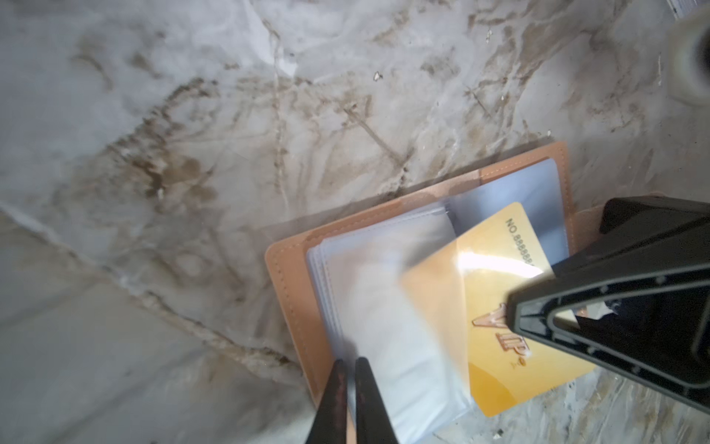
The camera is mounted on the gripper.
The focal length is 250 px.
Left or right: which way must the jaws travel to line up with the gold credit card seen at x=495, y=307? right
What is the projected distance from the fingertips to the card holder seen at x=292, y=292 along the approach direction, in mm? 12 mm
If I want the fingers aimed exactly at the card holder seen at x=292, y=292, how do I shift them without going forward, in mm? 22 mm left, 26 mm up
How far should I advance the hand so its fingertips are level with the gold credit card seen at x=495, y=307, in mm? 18 mm
